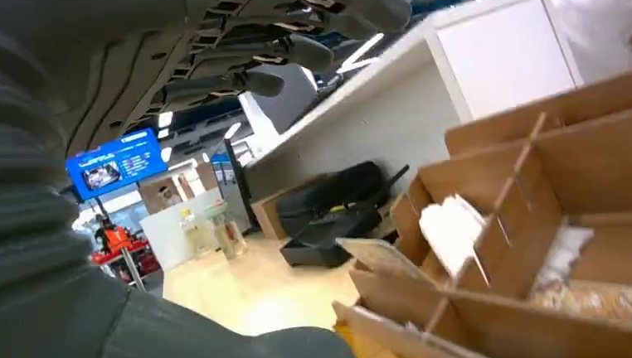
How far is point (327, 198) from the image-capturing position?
2.283 ft

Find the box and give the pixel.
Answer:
(551, 153)

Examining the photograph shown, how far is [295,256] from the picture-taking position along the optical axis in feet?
2.036

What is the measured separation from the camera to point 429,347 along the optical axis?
0.151 meters

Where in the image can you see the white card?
[451,234]

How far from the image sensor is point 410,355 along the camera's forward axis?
166 mm
